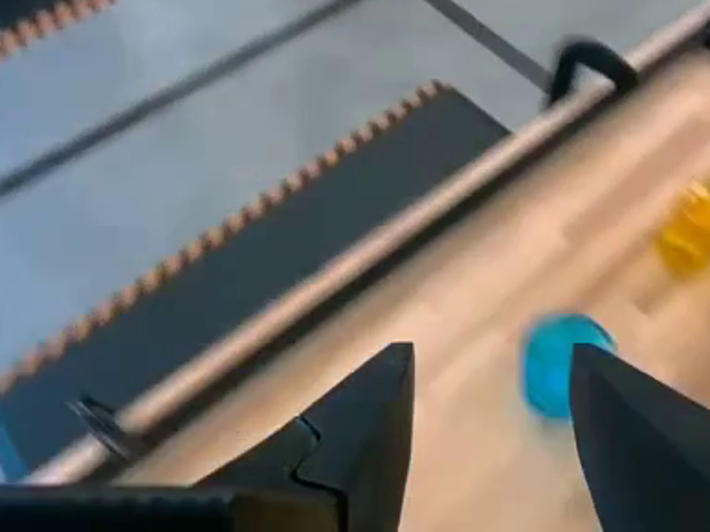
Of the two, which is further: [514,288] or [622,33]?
[622,33]

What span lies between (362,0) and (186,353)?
53.73 inches

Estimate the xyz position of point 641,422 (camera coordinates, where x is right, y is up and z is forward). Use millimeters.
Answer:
(36, -20, 70)

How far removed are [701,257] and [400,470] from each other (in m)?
0.509

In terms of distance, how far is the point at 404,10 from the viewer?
2054 millimetres

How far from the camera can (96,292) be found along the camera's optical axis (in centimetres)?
162.8

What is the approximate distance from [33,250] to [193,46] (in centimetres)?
82.8

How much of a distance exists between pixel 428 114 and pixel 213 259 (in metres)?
0.742

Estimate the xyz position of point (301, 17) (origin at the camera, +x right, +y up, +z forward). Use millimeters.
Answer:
(-174, 851, 2081)

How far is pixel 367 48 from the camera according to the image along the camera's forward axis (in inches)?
77.75

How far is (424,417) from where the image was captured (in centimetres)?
48.8

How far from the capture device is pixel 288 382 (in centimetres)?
51.9

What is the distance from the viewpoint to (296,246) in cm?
158.5

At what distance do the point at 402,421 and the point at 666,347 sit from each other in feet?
1.583

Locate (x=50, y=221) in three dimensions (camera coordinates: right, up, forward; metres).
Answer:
(-0.819, 0.122, 1.759)

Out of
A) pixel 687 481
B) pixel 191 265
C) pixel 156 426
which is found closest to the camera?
pixel 687 481

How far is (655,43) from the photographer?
654mm

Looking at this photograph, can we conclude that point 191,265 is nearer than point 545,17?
Yes

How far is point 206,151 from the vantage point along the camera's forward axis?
1824mm

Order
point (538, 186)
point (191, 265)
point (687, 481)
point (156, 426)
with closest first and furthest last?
point (687, 481)
point (156, 426)
point (538, 186)
point (191, 265)

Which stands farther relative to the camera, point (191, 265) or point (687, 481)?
point (191, 265)

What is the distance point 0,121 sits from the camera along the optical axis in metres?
1.967

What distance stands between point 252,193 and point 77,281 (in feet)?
1.623
